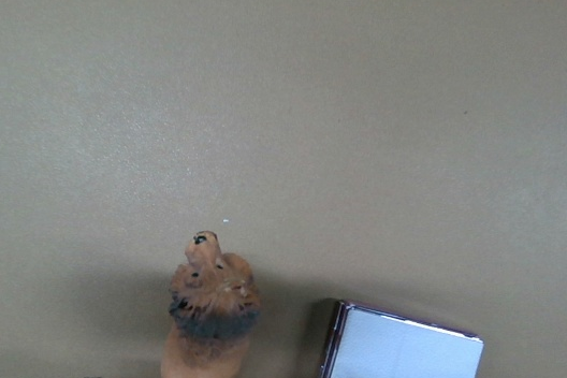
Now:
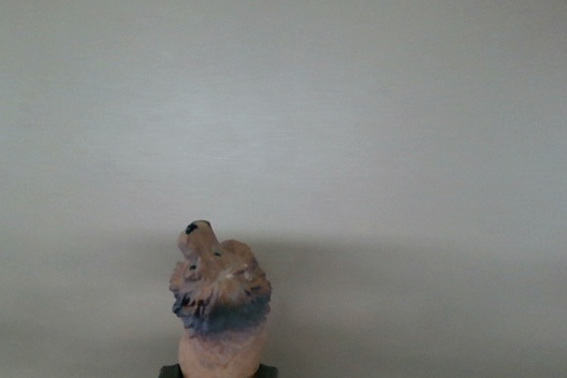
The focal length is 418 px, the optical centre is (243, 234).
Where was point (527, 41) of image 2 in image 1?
out of view
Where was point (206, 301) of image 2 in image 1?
moved
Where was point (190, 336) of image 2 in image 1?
moved
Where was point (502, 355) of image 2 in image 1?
[89, 309]
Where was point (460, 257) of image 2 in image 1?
[25, 162]
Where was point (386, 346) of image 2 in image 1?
out of view
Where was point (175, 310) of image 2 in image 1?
moved
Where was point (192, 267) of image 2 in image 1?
moved
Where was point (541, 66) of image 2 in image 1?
out of view
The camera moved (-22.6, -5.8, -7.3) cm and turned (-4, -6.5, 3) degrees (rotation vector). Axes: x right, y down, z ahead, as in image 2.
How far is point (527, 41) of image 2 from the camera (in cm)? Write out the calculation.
In image 1: out of view, so can't triangulate
Depth: about 25.9 cm
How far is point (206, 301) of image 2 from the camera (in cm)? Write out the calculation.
In image 1: it moved, so can't triangulate
Depth: about 12.5 cm
